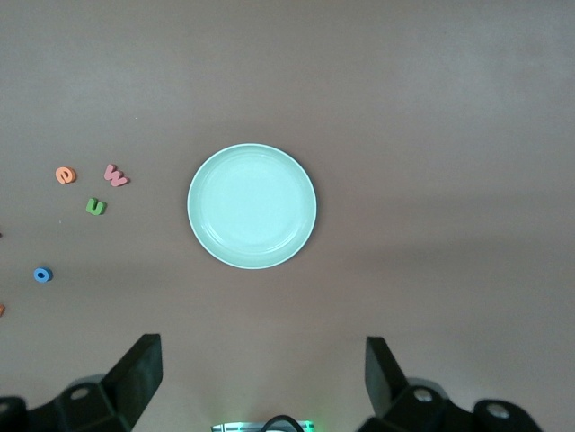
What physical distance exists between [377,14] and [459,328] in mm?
531

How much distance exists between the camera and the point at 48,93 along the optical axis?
1.689ft

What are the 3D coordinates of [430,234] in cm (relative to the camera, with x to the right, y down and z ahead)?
(23.3, 2.8, 57.3)

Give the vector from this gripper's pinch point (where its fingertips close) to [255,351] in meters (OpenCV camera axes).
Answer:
(-0.051, 0.182, 0.461)

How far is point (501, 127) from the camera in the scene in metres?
0.532

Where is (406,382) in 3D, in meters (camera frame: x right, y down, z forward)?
(0.039, 0.055, 0.116)

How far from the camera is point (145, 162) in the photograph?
21.33 inches

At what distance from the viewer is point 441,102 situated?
0.522m

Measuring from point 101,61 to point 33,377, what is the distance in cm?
57.4

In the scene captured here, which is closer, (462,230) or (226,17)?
(226,17)

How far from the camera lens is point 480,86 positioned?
0.517 metres

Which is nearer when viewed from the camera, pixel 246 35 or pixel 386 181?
pixel 246 35

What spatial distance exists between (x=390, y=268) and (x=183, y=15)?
1.646 feet

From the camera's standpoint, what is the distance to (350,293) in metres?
0.598

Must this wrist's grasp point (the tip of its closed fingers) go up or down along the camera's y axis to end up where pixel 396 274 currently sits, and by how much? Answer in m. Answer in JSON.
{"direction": "down", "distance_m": 0.036}

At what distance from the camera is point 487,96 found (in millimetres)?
521

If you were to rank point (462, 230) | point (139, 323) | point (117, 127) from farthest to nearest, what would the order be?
point (139, 323) → point (462, 230) → point (117, 127)

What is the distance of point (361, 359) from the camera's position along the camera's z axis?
629mm

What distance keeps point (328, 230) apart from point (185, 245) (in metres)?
0.237

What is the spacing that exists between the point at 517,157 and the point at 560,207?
11.6 cm

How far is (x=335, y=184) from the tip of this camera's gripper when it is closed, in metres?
0.413

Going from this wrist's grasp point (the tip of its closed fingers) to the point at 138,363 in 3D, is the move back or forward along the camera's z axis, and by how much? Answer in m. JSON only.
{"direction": "back", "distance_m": 0.037}

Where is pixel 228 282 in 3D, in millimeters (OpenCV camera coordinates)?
(-104, 110, 592)

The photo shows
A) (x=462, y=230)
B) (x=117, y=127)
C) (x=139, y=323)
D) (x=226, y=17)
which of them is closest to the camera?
(x=226, y=17)

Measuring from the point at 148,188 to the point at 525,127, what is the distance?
0.596 metres

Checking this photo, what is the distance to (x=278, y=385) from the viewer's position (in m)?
0.643

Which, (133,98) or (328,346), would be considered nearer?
(133,98)
